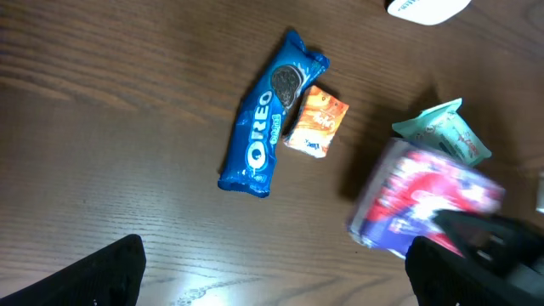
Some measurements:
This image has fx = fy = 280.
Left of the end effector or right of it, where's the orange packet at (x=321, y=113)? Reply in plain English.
Right for the orange packet at (x=321, y=113).

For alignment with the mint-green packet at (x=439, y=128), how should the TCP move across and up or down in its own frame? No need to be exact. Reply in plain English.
Move 21 cm right and 6 cm down.

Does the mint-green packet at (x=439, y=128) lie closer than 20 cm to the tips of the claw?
no

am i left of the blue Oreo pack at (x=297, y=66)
yes

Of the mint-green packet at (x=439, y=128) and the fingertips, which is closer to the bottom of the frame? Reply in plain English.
The fingertips are nearer the bottom of the frame than the mint-green packet at (x=439, y=128).

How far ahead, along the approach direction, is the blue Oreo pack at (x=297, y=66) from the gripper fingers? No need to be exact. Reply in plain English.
About 25 cm along the axis.

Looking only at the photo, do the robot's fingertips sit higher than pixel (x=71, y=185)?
No.

